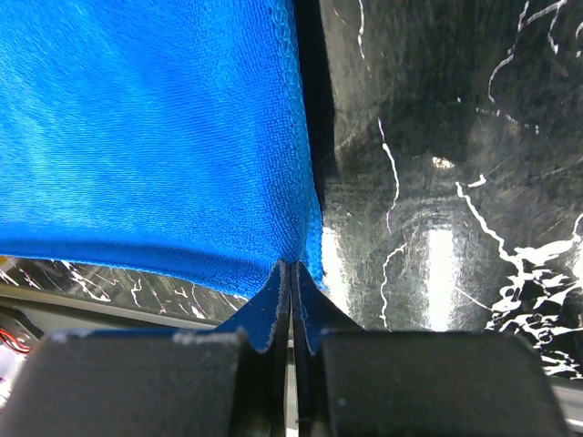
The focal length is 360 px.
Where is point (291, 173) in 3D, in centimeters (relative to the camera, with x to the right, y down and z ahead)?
(-0.2, -2.0, 14.9)

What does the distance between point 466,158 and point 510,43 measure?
3.9 centimetres

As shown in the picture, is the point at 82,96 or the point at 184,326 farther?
the point at 184,326

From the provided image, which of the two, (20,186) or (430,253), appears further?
(20,186)

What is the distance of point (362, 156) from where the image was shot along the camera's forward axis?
0.467 feet

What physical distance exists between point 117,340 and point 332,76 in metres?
0.117

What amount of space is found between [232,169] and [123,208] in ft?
0.287

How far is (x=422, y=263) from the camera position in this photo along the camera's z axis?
0.548 feet

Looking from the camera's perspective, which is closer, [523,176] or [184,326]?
[523,176]

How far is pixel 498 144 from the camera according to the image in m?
0.122

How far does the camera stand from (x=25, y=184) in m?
0.225

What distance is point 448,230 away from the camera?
15.1 cm

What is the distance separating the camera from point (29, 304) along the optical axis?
14.86 inches

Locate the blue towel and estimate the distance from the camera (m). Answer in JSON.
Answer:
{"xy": [146, 127], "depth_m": 0.165}

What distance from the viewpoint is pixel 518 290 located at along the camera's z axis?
159 mm

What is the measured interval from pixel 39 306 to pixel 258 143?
35.9 centimetres

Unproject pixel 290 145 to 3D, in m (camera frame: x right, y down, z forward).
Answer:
(-0.002, -0.031, 0.142)

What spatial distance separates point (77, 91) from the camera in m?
0.166
